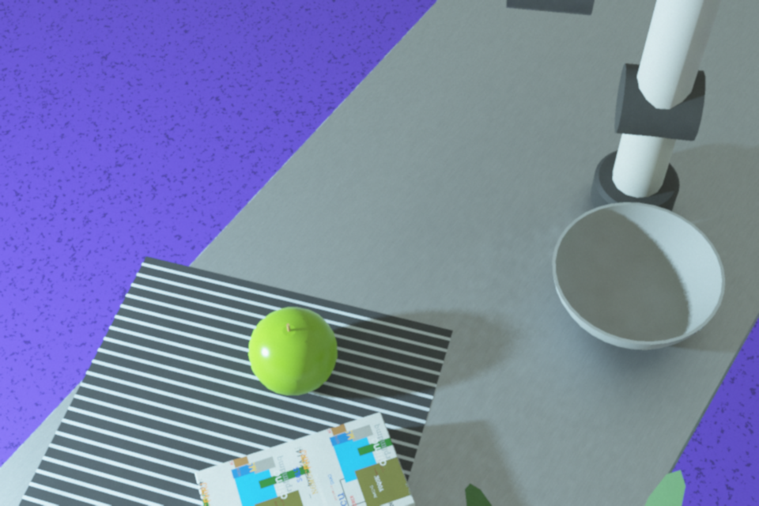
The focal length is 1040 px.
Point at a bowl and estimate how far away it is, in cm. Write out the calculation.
Pixel: (637, 275)
Endpoints: (553, 275), (723, 275)
Size in pixels = 723 - 553 = 170 px
Real size ≈ 15.6 cm
Distance = focal length * real size / size in pixels = 1040 * 15.6 / 170 = 95.4 cm
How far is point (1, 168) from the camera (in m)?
2.128
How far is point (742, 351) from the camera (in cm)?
184.2
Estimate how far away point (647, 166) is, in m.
1.006
